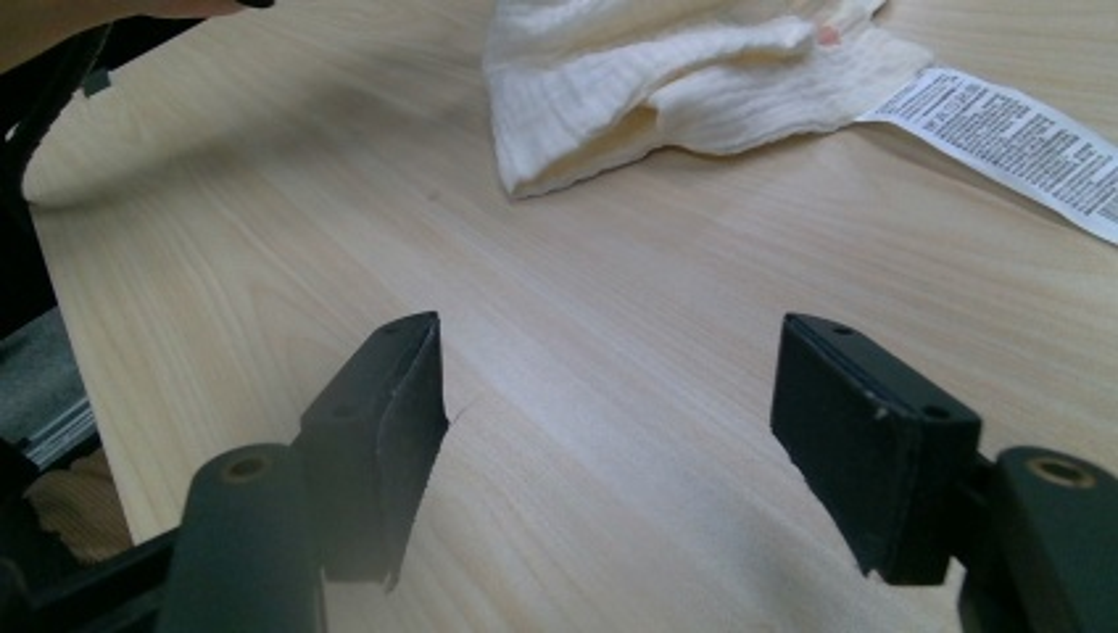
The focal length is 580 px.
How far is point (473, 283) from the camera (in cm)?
20.5
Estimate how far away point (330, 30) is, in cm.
40.0
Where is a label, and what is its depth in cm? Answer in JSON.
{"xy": [1013, 138], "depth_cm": 17.9}
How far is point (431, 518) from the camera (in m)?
0.152
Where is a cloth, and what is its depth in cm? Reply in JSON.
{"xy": [623, 77], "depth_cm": 20.8}
